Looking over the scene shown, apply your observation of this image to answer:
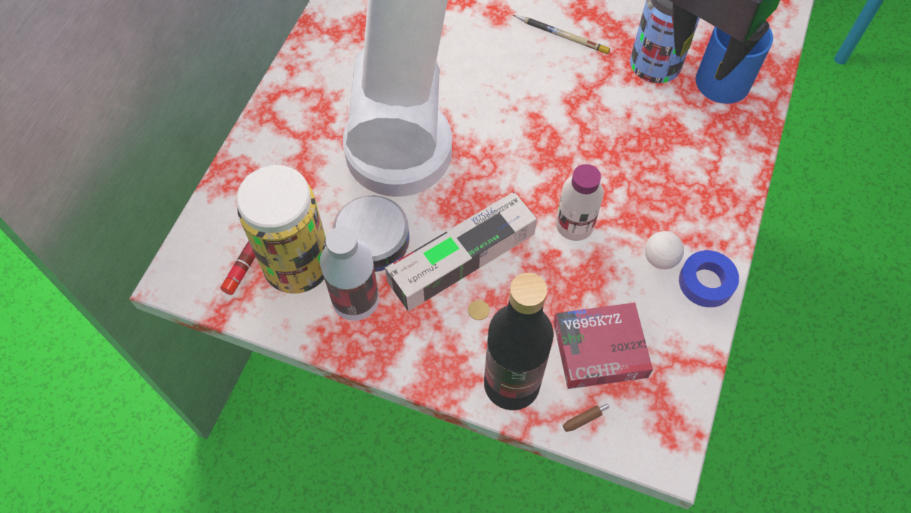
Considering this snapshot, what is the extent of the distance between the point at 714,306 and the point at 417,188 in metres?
0.362

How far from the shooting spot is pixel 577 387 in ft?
2.952

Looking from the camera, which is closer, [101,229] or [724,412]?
[101,229]

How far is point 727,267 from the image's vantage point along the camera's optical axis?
0.947 metres

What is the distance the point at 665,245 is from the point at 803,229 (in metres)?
0.917

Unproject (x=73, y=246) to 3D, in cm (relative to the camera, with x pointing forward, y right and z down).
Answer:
(95.7, -42.8, -1.1)

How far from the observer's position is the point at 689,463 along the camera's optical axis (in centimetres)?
86.6

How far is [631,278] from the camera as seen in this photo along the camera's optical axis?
96.2 centimetres

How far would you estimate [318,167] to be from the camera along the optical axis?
1031 millimetres

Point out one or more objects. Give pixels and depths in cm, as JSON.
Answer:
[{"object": "box", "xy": [460, 251], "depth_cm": 93.6}]

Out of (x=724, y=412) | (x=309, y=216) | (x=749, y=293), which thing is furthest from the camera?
(x=749, y=293)

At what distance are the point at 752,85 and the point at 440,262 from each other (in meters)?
0.482

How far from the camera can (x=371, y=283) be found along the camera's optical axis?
2.918 ft

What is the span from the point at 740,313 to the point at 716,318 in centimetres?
74.2

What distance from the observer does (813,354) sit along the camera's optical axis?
5.235 ft

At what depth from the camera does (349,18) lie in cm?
114.1

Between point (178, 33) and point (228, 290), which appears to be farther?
point (178, 33)

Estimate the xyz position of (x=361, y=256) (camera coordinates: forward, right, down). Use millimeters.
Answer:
(849, -94, 0)
